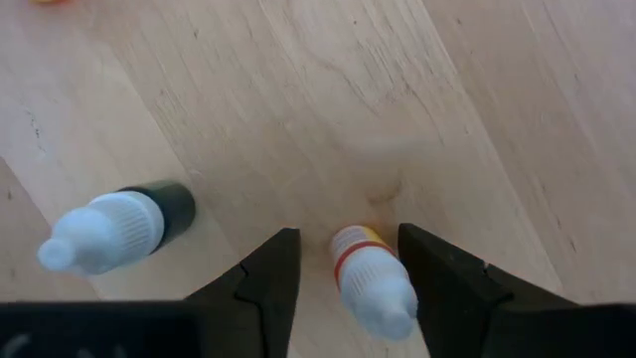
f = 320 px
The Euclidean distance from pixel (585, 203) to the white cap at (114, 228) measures 14.8 cm.
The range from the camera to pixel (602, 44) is 11.0 cm.
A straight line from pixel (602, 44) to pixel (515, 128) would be 4.2 cm long.
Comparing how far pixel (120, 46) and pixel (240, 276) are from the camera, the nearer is pixel (240, 276).
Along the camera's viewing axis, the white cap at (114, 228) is 7.0 cm out.
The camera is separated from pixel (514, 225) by 11.3 cm.
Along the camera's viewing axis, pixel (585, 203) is 11.4 cm out.
